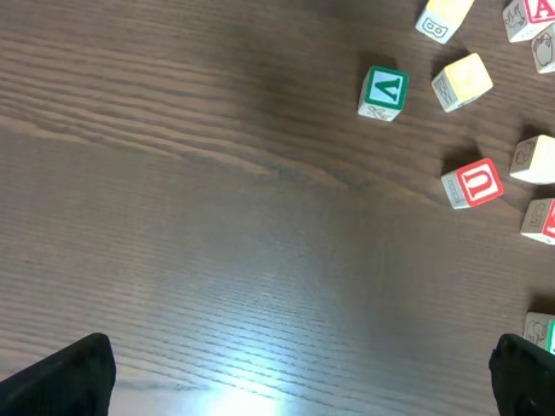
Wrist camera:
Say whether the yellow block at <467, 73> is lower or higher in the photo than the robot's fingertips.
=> higher
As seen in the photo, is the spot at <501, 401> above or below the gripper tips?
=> below
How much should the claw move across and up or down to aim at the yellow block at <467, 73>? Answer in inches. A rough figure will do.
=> right 5 and up 2
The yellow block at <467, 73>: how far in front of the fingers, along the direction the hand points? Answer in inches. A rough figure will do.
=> 10
